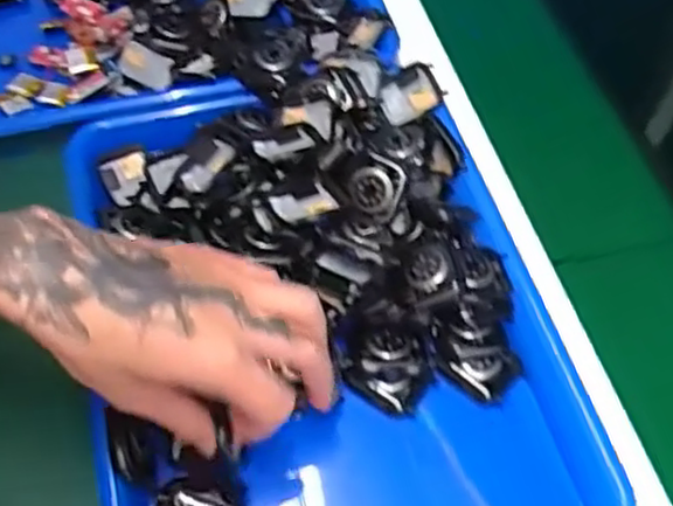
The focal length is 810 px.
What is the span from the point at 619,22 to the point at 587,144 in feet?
0.52

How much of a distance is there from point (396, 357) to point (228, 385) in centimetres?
11.7

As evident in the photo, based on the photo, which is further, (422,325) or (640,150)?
(640,150)

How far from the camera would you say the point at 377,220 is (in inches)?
18.36

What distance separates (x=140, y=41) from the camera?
57.5cm

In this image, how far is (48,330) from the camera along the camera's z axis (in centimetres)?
34.4

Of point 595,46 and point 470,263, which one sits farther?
point 595,46

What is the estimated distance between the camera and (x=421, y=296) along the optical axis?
1.458ft

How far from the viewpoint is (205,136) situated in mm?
511

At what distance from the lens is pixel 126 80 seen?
0.55m

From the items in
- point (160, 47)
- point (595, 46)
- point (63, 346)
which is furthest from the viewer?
point (595, 46)

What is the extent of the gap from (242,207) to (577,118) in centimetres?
65.0

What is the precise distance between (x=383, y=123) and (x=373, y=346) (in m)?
0.16

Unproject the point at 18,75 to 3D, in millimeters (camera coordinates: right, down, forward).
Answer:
(-227, -127, 568)

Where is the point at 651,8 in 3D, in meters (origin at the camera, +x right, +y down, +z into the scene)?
(0.348, -0.270, 0.897)

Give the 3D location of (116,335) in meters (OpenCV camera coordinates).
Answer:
(-0.093, 0.035, 0.345)

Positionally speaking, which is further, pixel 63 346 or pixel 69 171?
pixel 69 171

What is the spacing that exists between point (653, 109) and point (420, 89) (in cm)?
53.8

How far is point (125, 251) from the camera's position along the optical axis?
0.36 metres

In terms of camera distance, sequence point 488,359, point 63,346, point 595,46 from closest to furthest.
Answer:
point 63,346
point 488,359
point 595,46

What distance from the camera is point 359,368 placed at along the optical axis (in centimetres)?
44.4

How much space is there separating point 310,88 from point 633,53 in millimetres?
573

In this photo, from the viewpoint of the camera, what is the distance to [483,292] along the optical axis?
450 millimetres
